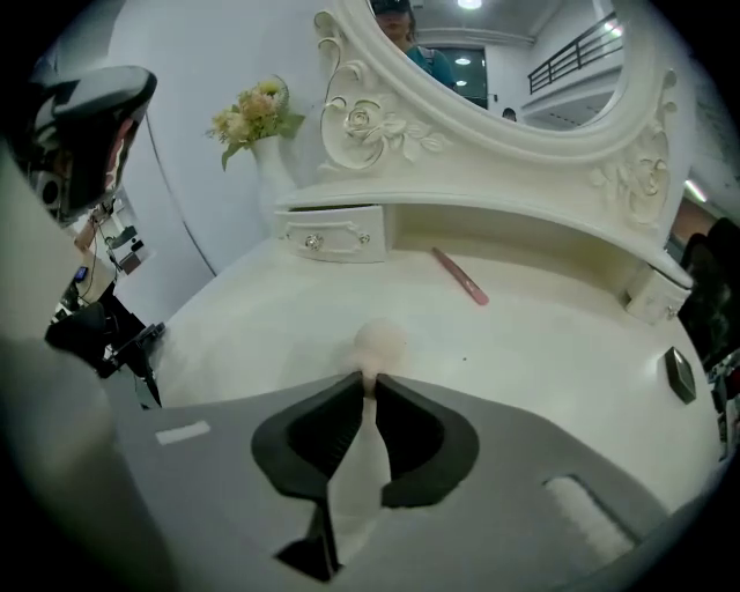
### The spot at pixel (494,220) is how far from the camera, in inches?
9.3 in

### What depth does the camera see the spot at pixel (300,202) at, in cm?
21.4 cm

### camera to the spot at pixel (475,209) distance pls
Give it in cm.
24.0 cm

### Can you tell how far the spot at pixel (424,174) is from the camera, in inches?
9.6 in

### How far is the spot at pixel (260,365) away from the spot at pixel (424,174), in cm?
33.6 cm

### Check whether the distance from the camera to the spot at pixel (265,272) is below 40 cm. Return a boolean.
true

